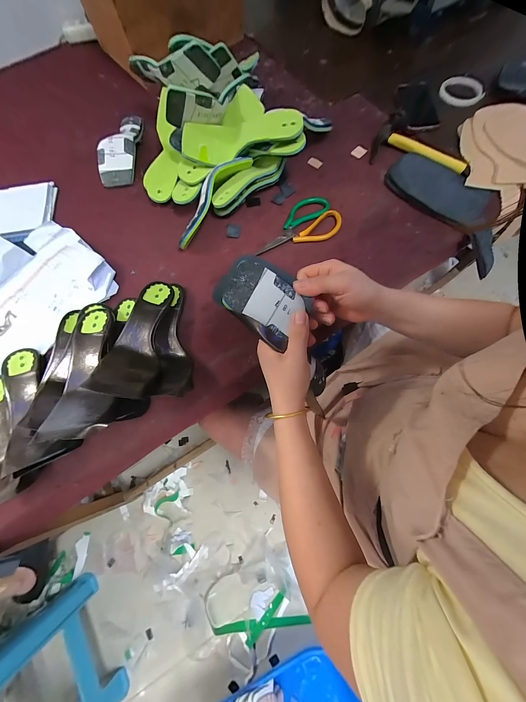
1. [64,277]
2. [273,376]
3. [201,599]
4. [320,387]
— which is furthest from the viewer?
[201,599]

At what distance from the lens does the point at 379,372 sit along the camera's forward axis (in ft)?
1.621

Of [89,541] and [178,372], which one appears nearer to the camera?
[178,372]

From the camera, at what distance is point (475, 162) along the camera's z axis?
531 mm

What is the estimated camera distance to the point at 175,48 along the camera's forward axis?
0.450 m

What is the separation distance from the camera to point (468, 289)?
3.624 ft

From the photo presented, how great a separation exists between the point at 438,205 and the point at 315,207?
0.819 ft

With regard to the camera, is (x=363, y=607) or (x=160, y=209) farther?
(x=160, y=209)

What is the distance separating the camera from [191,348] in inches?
17.49

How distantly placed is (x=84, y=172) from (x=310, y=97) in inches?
22.64

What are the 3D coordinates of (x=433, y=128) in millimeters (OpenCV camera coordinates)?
(371, -485, 558)

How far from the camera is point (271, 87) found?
0.661 m

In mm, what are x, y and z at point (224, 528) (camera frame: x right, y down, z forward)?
(-146, 670, 969)

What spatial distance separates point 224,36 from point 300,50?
9.21 inches

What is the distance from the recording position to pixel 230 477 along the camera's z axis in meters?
1.029

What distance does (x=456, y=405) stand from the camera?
0.219 metres

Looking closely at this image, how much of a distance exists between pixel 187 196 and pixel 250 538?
1.096m

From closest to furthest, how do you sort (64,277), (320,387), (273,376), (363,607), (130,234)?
(363,607) → (273,376) → (320,387) → (64,277) → (130,234)

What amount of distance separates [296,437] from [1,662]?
1.042m

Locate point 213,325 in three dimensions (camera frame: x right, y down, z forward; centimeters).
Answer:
(-9.0, -4.7, 46.7)

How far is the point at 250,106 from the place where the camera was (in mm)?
504

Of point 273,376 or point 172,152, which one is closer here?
point 273,376

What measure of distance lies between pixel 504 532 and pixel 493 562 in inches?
0.82
